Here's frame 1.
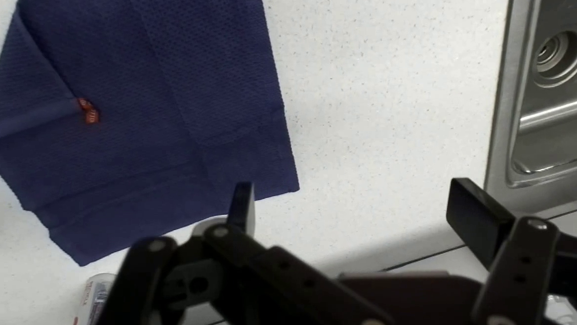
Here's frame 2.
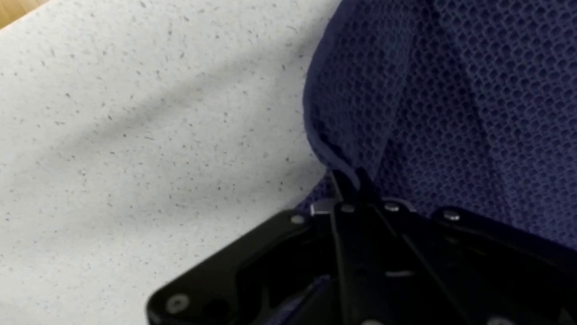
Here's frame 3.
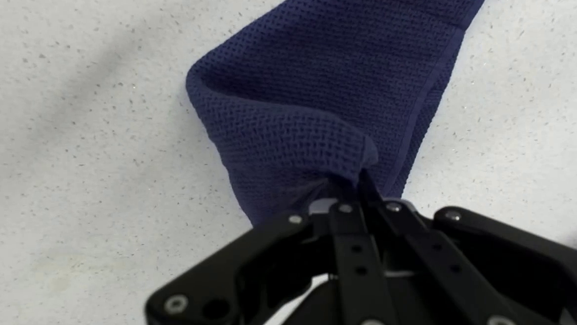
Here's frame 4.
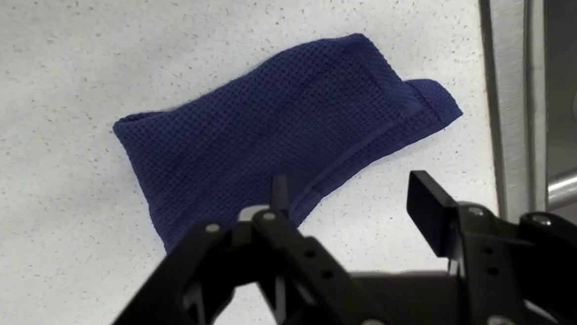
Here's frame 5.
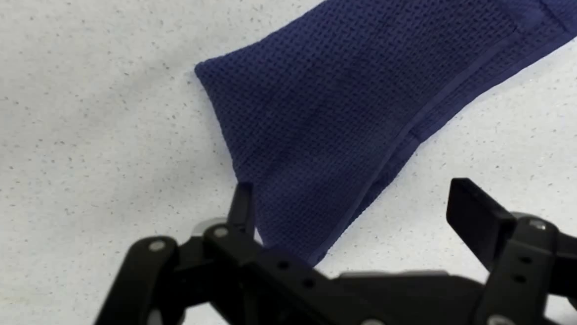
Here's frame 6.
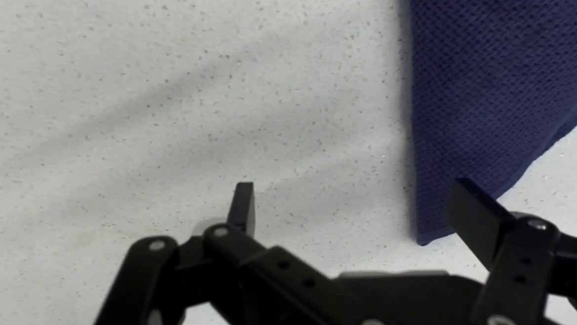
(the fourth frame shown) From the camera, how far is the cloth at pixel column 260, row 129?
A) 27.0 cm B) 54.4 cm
A
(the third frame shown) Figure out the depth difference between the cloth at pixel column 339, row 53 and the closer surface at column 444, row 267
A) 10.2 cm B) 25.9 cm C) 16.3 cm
C
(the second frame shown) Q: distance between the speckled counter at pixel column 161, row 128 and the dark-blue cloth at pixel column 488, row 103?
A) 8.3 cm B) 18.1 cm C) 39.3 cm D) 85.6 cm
B
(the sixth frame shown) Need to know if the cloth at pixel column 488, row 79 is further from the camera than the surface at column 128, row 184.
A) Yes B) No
B
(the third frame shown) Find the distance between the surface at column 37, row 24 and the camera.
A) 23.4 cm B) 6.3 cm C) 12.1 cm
A
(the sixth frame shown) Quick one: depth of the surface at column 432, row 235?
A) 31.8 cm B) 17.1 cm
A
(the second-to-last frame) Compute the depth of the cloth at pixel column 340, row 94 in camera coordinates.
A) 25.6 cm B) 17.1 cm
A
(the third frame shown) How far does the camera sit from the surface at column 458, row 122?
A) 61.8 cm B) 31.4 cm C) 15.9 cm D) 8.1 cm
B
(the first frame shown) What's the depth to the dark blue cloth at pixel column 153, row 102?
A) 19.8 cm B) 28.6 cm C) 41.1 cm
C
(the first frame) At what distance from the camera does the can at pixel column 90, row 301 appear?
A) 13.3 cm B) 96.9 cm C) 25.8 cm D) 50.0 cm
D
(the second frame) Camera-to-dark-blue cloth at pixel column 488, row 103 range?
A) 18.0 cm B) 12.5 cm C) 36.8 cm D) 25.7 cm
A
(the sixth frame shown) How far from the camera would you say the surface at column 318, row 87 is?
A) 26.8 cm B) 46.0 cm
A
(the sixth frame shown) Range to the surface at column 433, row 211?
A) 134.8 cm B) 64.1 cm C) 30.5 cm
C
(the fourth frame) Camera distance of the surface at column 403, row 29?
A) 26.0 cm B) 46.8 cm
A
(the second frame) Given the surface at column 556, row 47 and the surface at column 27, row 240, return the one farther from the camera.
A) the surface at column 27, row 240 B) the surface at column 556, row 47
A
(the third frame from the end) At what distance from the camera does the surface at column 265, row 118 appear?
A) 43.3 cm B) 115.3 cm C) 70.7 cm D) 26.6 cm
D
